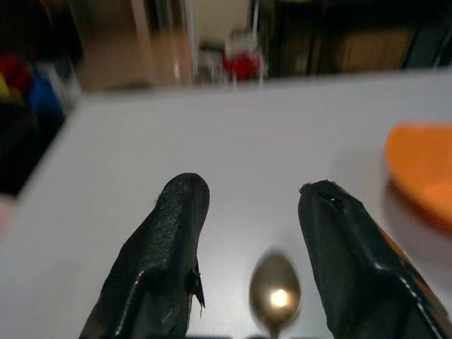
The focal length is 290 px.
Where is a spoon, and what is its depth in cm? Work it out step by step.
Pixel: (275, 291)
Opposite edges: (257, 264), (293, 320)
Apparent size = sqrt((293 - 257)^2 + (320 - 264)^2) = 67 px
True size: about 5.6 cm
Distance = focal length * true size / apparent size = 290 * 5.6 / 67 = 24.2 cm
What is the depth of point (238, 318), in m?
0.233
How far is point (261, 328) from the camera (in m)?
0.227
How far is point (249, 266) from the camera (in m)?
0.269
